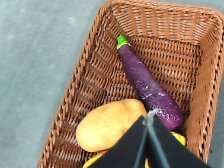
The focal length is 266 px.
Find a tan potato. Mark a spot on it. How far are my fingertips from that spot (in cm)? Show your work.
Where the fingertips would meet: at (150, 120), depth: about 13.4 cm
Tan potato: at (106, 125), depth: about 31.9 cm
Ahead = object depth - fingertip depth = 31.9 - 13.4 = 18.5 cm
Right of the fingertips: about -5.3 cm
Down from the fingertips: about 4.1 cm
Total distance = sqrt(ahead^2 + right^2 + down^2) = sqrt(18.5^2 + (-5.3)^2 + 4.1^2) = 19.7 cm
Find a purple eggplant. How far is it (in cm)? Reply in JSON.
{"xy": [146, 84], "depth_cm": 35.6}
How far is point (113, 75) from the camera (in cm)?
41.3
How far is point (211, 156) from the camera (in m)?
0.359
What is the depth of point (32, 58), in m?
0.453
